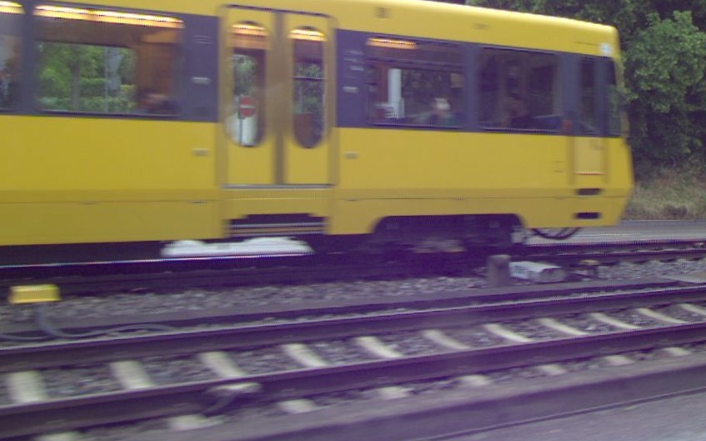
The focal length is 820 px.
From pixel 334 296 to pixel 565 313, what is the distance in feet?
7.61

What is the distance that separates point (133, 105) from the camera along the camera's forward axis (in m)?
9.11

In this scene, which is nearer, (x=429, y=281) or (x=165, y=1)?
(x=165, y=1)

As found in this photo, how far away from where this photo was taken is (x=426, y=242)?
1129cm

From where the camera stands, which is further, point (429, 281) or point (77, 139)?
point (429, 281)

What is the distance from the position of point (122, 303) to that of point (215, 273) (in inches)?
75.1

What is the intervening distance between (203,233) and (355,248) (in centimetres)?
334

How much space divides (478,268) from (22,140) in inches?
231

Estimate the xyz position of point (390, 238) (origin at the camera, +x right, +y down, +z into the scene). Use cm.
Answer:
(53, 23, 1127)

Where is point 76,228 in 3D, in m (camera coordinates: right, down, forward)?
(-2.94, 0.07, 8.93)

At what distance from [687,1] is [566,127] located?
66.0 ft

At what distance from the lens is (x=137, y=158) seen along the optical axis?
909 cm

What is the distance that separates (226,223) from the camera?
965cm

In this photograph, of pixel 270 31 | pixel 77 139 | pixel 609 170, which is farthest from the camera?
pixel 609 170

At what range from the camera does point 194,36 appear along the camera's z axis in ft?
38.6

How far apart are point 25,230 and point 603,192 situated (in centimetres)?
798

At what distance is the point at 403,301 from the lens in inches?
341

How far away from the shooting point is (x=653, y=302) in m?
8.65

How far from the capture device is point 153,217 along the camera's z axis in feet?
30.4

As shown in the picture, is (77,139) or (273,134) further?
(273,134)

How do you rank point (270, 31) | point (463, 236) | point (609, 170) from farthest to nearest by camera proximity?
point (609, 170) → point (463, 236) → point (270, 31)

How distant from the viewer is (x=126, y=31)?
444 inches

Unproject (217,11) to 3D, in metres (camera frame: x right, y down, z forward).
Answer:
(-1.56, -2.32, 9.42)
